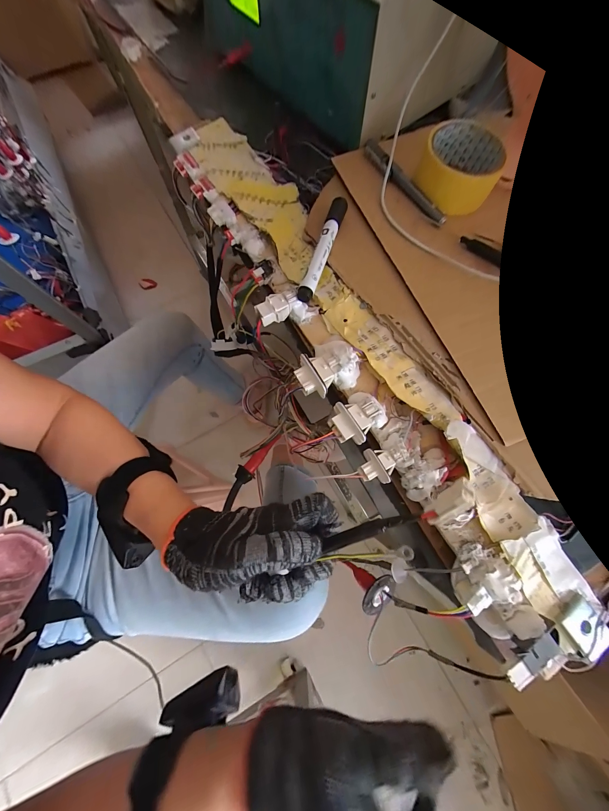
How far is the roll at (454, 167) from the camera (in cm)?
31.5
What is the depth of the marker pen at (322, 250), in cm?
28.3
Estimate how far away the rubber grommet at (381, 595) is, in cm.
24.8
